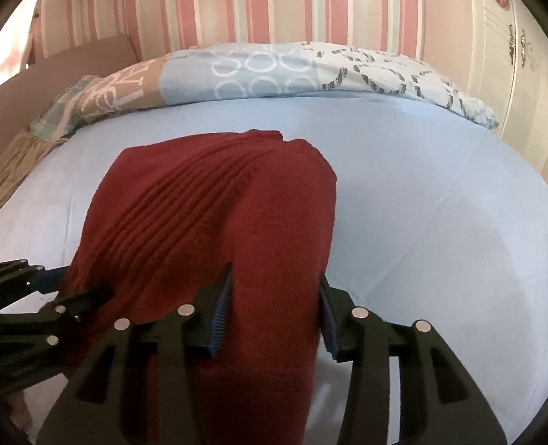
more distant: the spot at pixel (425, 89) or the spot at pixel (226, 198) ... the spot at pixel (425, 89)
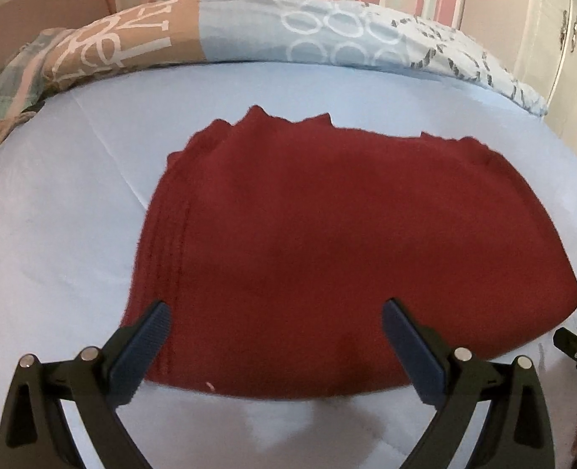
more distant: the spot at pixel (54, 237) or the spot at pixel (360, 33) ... the spot at pixel (360, 33)
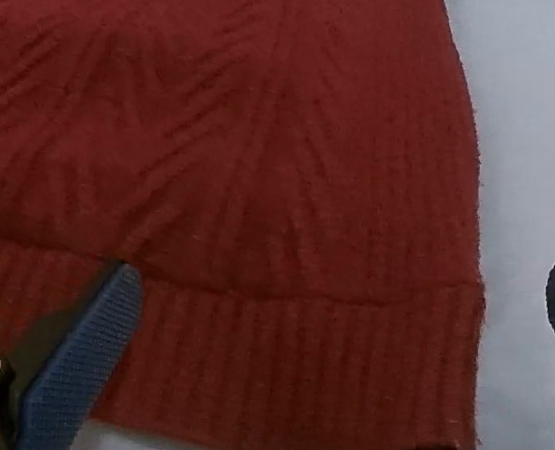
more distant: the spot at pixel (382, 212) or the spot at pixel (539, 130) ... the spot at pixel (539, 130)
